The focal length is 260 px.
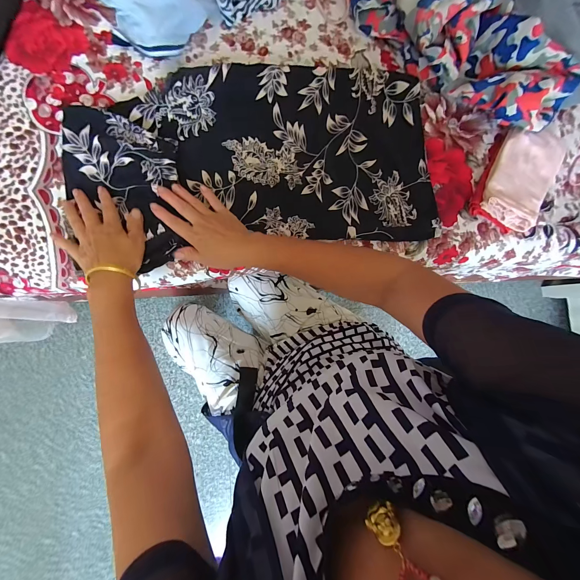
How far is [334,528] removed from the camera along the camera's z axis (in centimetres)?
17.4

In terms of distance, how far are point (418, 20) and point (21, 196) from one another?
0.659 metres

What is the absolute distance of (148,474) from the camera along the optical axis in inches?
10.11

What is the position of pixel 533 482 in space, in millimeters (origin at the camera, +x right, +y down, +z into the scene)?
(124, 98, 134)

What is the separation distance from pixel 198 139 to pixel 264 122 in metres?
0.111

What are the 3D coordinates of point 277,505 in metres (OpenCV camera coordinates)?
(-0.010, 0.180, 0.220)

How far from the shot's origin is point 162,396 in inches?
12.25

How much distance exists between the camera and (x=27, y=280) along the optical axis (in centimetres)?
39.5

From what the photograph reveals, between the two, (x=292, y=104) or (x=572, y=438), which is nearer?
(x=572, y=438)

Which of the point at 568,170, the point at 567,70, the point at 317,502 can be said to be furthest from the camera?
the point at 568,170

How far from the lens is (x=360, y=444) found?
8.55 inches

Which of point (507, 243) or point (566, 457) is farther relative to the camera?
point (507, 243)

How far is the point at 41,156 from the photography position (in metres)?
0.391

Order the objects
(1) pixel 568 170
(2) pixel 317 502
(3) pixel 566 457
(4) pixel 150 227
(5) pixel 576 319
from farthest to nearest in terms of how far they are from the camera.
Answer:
(5) pixel 576 319, (1) pixel 568 170, (4) pixel 150 227, (2) pixel 317 502, (3) pixel 566 457

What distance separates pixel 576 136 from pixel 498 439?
67.1cm

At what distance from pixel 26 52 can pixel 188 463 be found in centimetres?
63.1

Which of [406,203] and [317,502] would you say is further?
[406,203]

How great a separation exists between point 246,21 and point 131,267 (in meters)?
0.461

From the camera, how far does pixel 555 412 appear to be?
148 mm

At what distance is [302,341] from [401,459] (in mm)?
301

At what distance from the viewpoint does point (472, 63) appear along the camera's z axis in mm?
483

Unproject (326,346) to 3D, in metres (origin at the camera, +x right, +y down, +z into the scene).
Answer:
(0.062, 0.094, 0.440)

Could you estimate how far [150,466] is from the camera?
0.858ft
